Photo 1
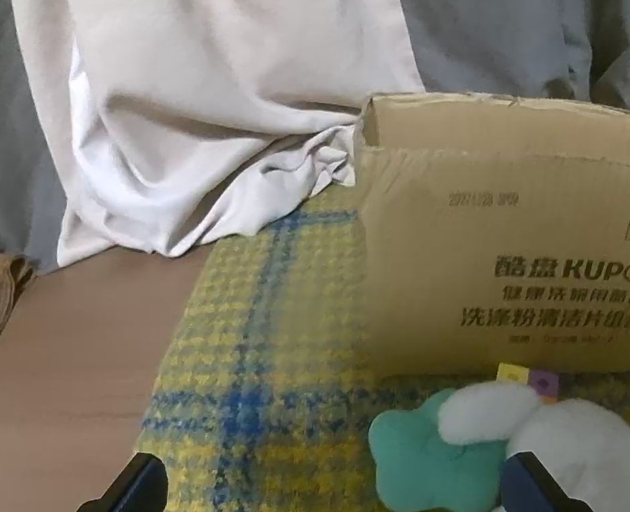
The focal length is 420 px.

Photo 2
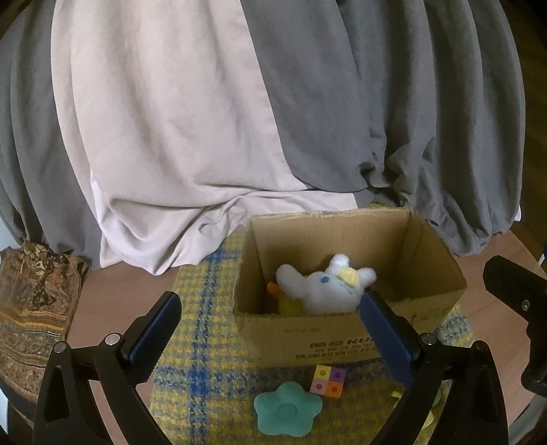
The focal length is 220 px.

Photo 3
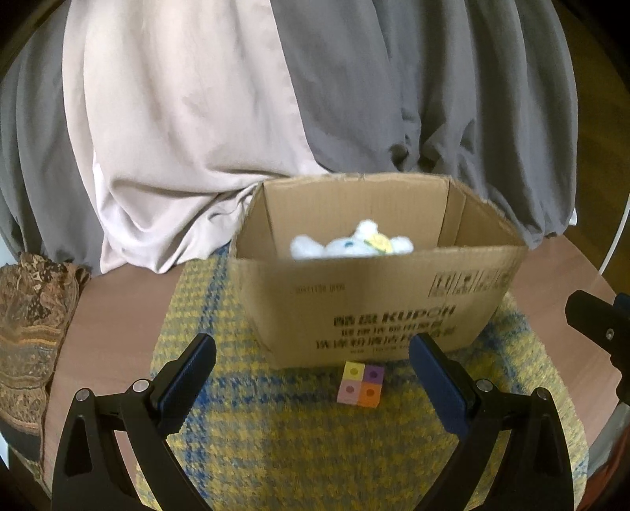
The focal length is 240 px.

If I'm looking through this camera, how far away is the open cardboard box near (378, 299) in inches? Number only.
6.5
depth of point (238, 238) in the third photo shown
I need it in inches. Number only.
6.6
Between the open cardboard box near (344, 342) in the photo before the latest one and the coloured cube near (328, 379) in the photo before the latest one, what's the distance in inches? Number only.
3.1
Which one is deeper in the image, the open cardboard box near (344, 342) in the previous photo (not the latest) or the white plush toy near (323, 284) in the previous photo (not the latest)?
white plush toy
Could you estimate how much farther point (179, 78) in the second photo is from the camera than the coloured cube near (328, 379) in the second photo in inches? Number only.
3.0
